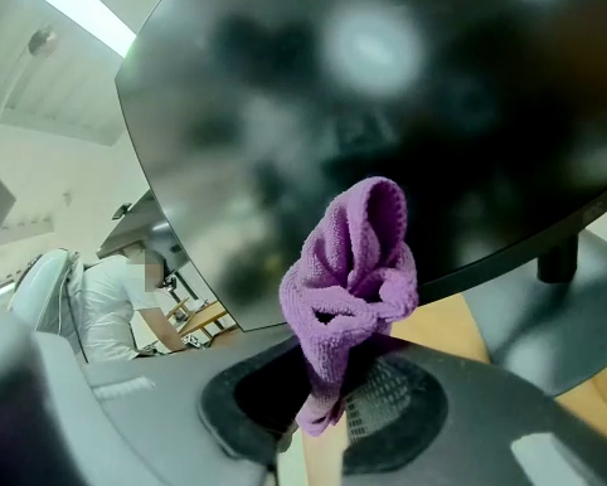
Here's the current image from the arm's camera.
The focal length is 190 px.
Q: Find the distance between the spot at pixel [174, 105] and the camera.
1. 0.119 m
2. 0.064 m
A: 1.
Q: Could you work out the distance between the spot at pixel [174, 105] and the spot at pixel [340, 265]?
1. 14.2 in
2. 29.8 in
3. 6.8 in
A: 3.
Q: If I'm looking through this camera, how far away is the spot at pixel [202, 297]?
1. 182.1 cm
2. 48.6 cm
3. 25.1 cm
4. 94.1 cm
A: 1.
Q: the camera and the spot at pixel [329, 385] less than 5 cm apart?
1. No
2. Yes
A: 1.
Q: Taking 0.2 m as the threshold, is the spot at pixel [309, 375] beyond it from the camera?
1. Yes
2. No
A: 2.
